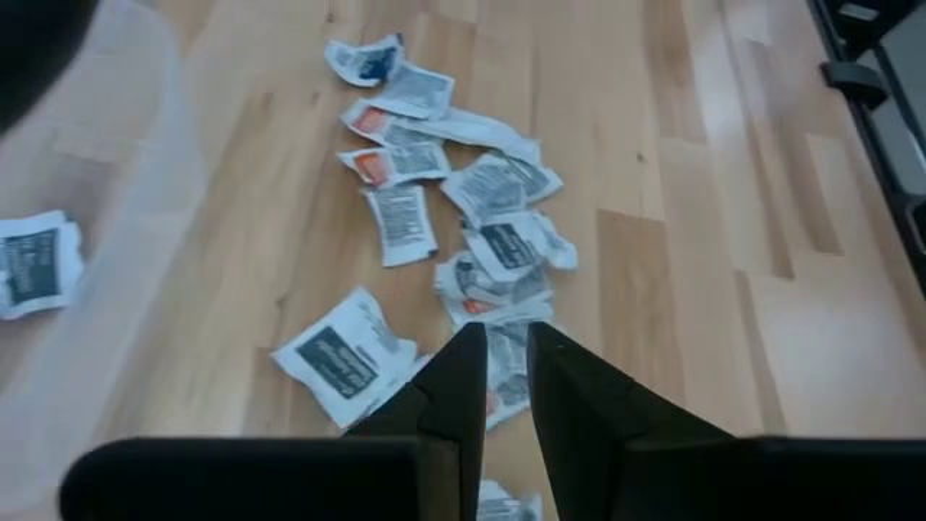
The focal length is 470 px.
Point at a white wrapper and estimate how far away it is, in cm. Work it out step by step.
Position in the image: (345, 356)
Endpoints: (311, 390), (386, 323)
Size in pixels = √((386 − 311)² + (390 − 323)²) = 101 px
Physical size ≈ 4.5 cm
Distance from the camera = focal length × physical size / size in pixels = 470 × 4.5 / 101 = 20.9 cm
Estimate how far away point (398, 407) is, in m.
0.066
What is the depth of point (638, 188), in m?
0.305
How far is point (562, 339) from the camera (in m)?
0.096
